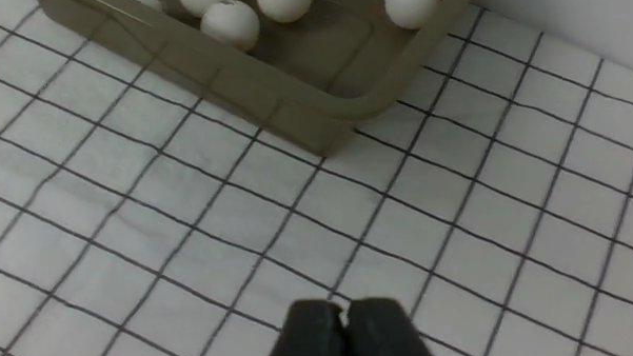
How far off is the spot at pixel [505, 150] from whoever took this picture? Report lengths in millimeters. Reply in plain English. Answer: The distance from the camera to the spot at pixel [505, 150] is 629 millimeters.
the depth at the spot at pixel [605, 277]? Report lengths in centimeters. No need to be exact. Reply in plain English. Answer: From where the picture was taken, the spot at pixel [605, 277] is about 59 centimeters away.
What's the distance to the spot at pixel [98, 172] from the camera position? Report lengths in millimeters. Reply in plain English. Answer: The camera sees the spot at pixel [98, 172] at a depth of 594 millimeters.
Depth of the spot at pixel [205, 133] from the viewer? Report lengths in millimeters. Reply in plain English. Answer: The camera is separated from the spot at pixel [205, 133] by 630 millimeters.
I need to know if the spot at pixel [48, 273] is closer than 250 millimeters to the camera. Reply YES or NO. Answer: NO
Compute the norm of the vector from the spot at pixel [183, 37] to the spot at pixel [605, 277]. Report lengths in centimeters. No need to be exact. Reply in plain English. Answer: As the crow flies, the spot at pixel [183, 37] to the spot at pixel [605, 277] is 29 centimeters.
